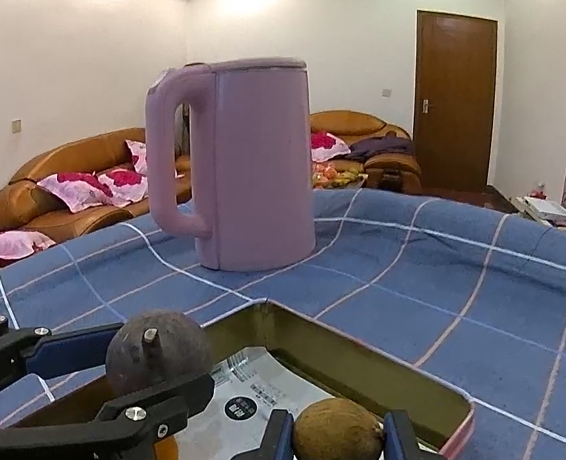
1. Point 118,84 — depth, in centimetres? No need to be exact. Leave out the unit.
327
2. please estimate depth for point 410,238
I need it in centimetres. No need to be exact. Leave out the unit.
38
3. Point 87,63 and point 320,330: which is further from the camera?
point 87,63
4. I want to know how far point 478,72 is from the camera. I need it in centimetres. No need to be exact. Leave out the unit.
361
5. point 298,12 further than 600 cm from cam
no
